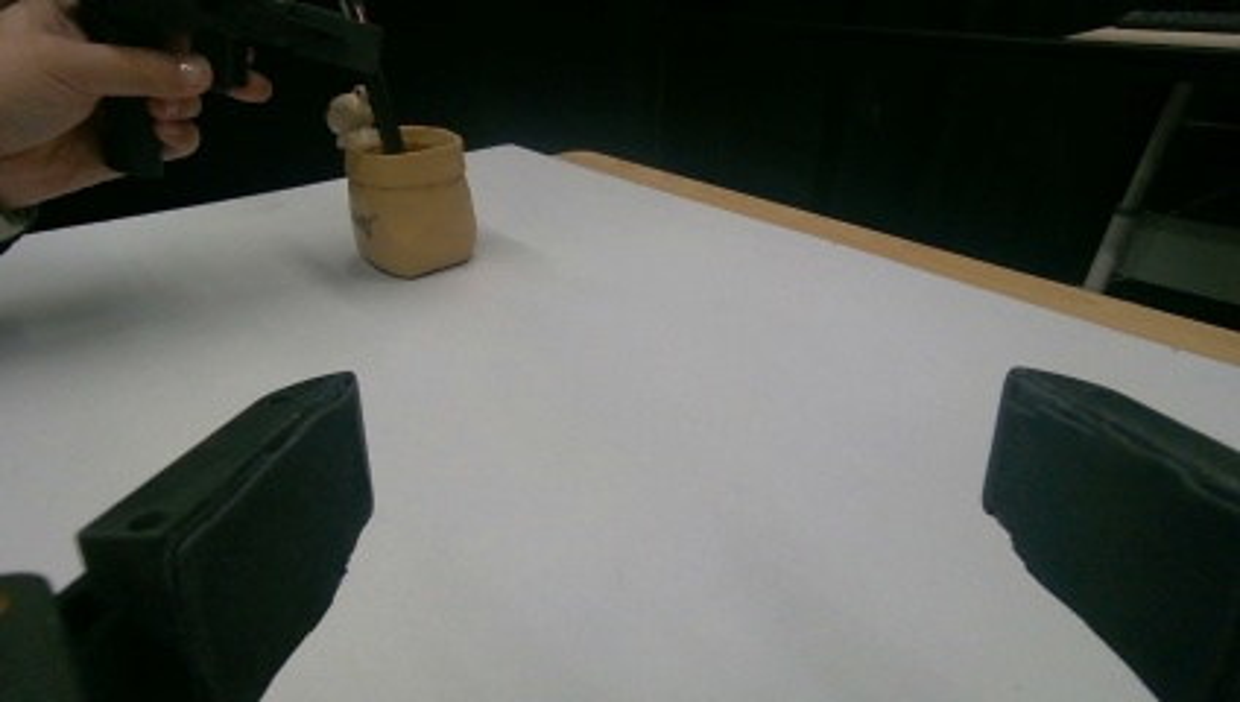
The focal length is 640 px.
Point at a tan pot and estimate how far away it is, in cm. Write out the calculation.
Position in the image: (410, 203)
Opposite edges: (402, 157), (422, 272)
Size in pixels = √((422 - 402)² + (272 - 157)²) = 117 px
Real size ≈ 7.0 cm
Distance = focal length × real size / size in pixels = 640 × 7.0 / 117 = 38.3 cm
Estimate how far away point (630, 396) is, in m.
0.294
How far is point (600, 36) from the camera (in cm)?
140.6
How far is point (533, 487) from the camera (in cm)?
24.2
